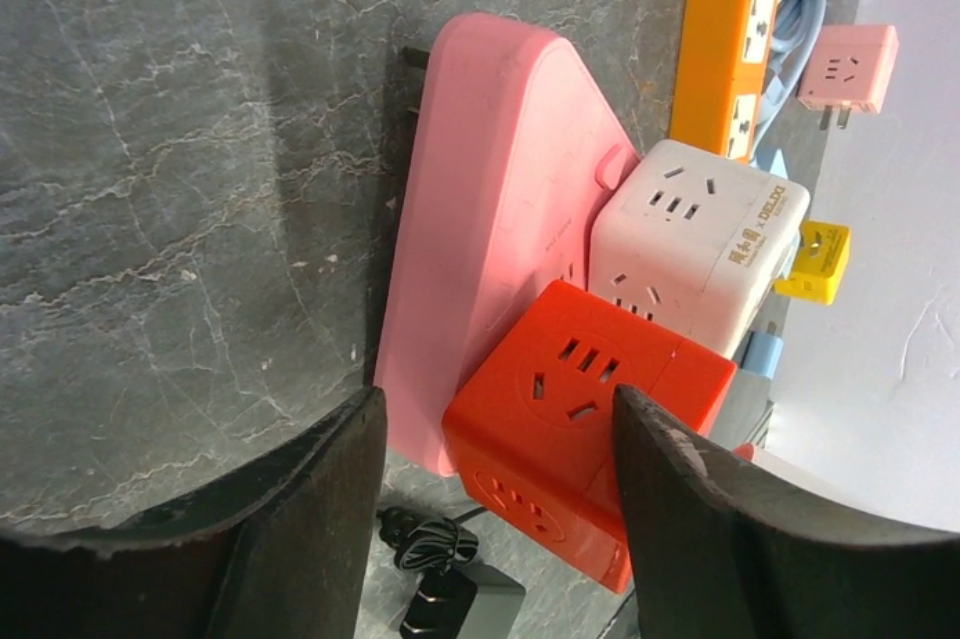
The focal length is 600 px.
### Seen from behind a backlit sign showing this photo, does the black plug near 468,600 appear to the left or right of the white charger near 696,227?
right

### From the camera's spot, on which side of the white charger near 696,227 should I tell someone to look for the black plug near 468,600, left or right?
left

